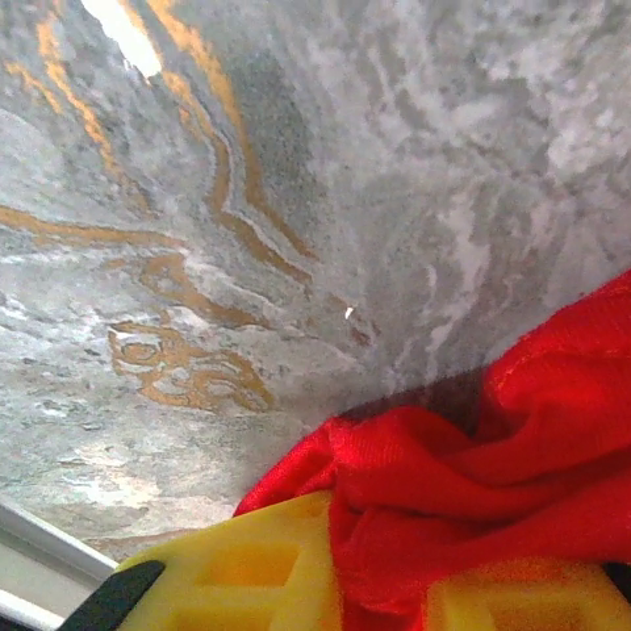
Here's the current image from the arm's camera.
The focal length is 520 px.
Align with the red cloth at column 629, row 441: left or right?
right

